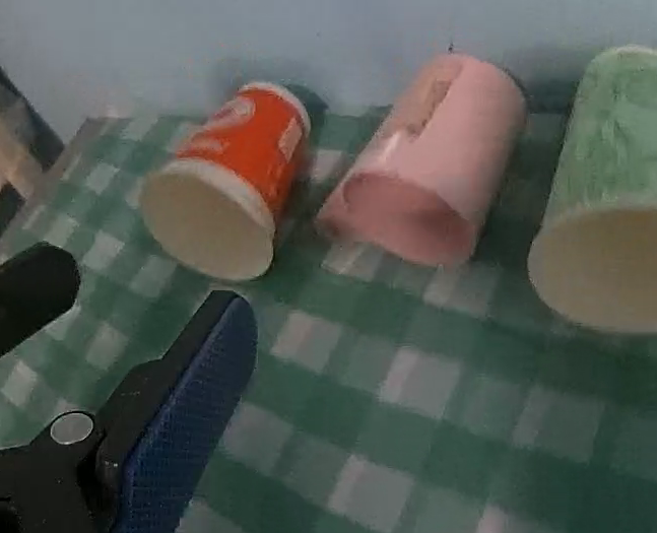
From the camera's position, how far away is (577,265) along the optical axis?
0.257m

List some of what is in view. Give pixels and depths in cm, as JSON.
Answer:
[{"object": "green paper cup", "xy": [630, 190], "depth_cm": 20.7}, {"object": "orange paper cup", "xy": [228, 185], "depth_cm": 33.0}, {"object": "pink cup", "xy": [426, 170], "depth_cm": 27.9}]

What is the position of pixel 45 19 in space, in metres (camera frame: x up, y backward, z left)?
(0.210, -0.517, 0.279)

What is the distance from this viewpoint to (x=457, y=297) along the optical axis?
0.315m

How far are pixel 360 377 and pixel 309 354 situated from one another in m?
0.034

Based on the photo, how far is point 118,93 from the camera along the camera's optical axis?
56.2 cm

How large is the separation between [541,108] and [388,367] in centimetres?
18.7

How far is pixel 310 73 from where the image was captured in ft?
1.403

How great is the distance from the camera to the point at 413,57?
14.76 inches

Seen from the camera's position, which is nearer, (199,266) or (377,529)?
(377,529)

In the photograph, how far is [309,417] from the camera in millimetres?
311

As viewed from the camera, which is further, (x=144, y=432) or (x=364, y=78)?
(x=364, y=78)

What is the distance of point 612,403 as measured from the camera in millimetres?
249

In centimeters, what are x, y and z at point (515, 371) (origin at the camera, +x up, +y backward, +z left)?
(-5.0, -27.9, -8.4)

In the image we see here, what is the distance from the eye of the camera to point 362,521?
269 mm

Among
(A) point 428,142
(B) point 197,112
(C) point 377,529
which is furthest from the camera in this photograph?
(B) point 197,112

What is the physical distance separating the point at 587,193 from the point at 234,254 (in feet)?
0.717

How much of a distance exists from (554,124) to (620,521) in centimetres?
23.5
